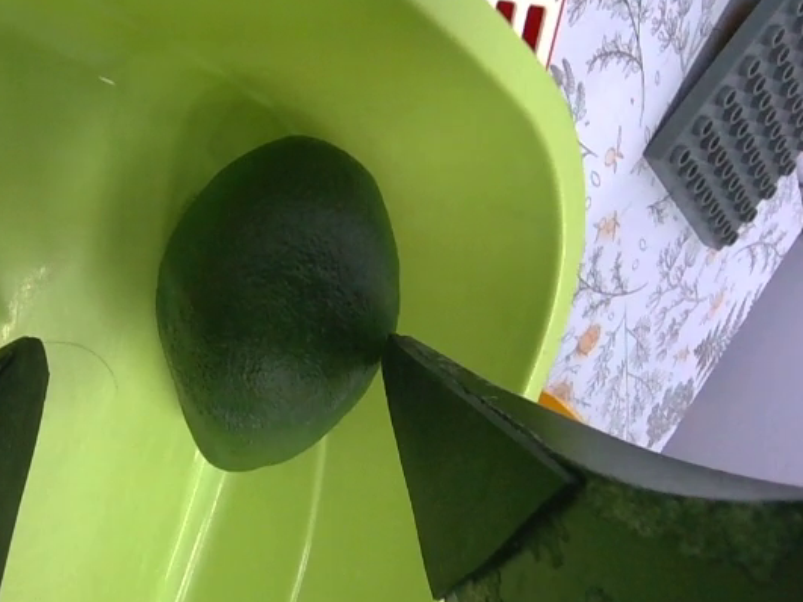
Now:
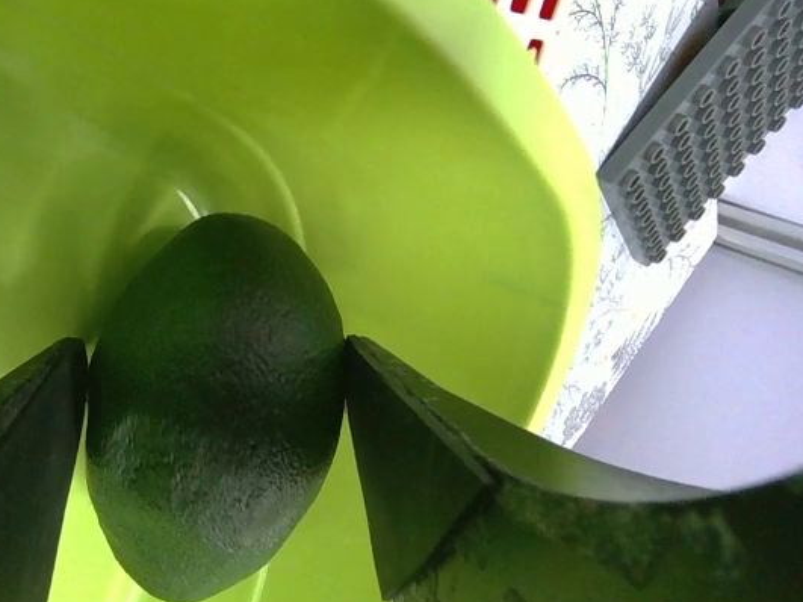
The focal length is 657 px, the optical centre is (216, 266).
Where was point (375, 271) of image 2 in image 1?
[394, 217]
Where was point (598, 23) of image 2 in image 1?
[622, 1]
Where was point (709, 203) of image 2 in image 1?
[785, 183]
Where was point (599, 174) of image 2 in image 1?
[645, 150]
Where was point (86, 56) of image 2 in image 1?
[127, 36]
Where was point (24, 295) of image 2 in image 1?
[86, 248]
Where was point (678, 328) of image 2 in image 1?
[771, 323]
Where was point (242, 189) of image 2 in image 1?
hidden
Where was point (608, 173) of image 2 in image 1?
[656, 150]
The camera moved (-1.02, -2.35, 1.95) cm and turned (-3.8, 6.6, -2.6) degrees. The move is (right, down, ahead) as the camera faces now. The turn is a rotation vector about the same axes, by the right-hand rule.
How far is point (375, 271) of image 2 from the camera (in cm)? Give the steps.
Same point in image 1: (394, 217)
Lens distortion: small
With the camera's turn undone = (394, 217) rotated by (3.8, -6.6, 2.6) degrees = (319, 181)
Parallax in y = 181 - 271 = -90 px
Pixels from centre = 181 - 266 = -85 px
Depth = (focal length * move down - pixels from centre * move ahead) / parallax = (657 * (-2.35) - (-85) * 1.95) / (-90) = (-1543.95 - (-165.75)) / (-90) = -1378.2 / (-90) = 15.3 cm
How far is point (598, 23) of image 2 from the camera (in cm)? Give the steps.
Same point in image 1: (622, 1)
Lens distortion: small
With the camera's turn undone = (622, 1) rotated by (3.8, -6.6, 2.6) degrees = (545, -16)
Parallax in x = 545 - 598 = -53 px
Pixels from centre = 545 - 216 = 329 px
Depth = (focal length * move right - pixels from centre * move ahead) / parallax = (657 * (-1.02) - 329 * 1.95) / (-53) = (-670.14 - 641.55) / (-53) = -1311.69 / (-53) = 24.7 cm
